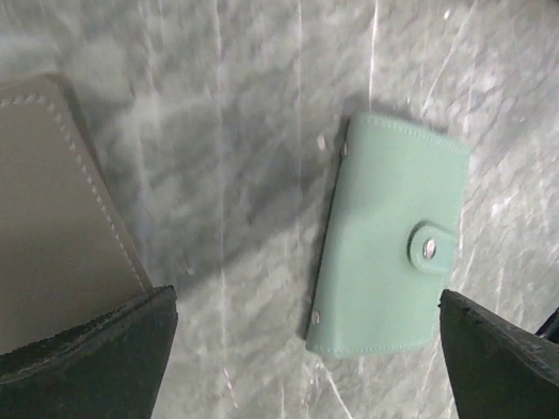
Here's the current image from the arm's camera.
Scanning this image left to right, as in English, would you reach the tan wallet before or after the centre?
before
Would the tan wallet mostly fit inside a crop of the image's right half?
no
